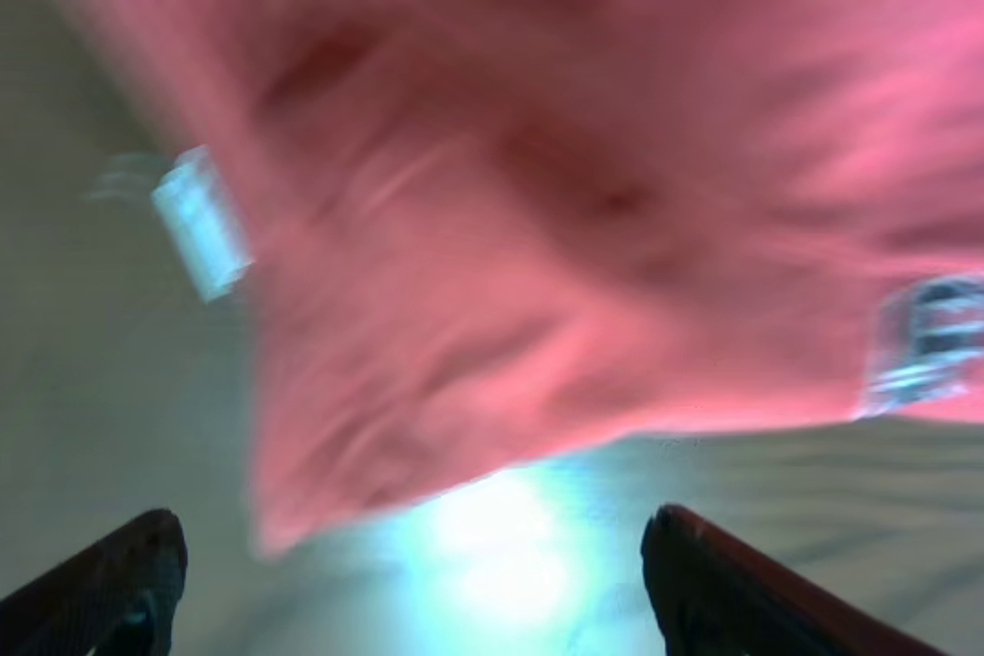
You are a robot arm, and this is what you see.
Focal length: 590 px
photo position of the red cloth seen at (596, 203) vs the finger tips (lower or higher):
higher
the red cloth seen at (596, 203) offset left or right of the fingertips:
right by 4.6 cm
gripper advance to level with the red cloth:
7.8 cm
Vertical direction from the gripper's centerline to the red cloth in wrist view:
up
